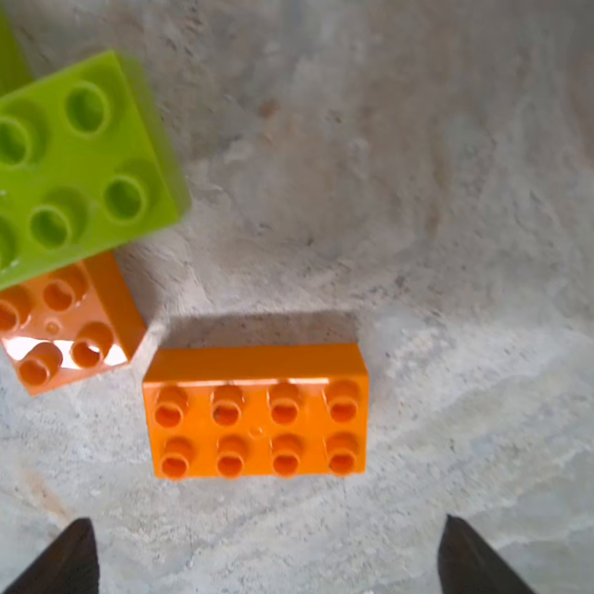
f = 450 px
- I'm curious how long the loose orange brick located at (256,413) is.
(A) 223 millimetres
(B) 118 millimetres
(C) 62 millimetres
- (C) 62 millimetres
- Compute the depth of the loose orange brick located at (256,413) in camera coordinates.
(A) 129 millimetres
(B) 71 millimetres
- (A) 129 millimetres
